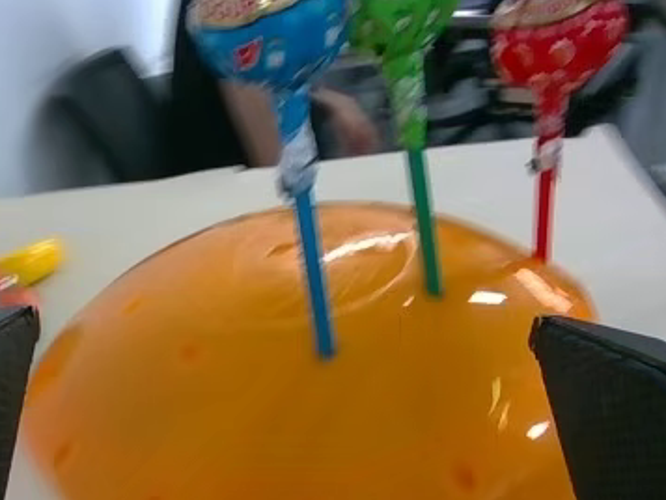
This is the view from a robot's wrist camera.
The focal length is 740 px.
In this image, the depth of pixel (622, 407) is roughly 8cm.
As far as I can tell, pixel (346, 370) is 14cm from the camera.
Along the camera's viewing axis, pixel (638, 405) is 8cm out.
Of pixel (635, 458) and pixel (549, 359), the one in front from the camera's view is pixel (635, 458).
From the lens, pixel (355, 286) is about 17cm away.
